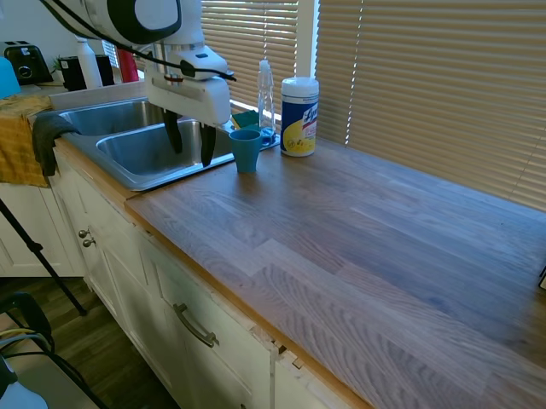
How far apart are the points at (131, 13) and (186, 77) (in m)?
0.125
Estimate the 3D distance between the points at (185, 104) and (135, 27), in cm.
16.6
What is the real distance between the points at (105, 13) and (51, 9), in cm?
11.5
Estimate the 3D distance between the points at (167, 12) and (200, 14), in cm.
8.2
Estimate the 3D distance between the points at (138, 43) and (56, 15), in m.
0.138
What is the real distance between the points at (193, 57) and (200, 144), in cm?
15.5
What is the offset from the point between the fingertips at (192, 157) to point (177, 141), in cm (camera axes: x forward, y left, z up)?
0.5, 3.1, 3.4
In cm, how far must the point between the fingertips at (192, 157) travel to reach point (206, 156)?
5.6
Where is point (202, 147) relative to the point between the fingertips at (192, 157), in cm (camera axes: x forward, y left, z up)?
-5.2, -3.2, 1.0
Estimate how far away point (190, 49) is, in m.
0.538
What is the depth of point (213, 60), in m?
0.545
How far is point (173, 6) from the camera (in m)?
0.468
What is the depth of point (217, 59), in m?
0.552
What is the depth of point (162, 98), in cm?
63.2
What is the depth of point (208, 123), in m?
0.596
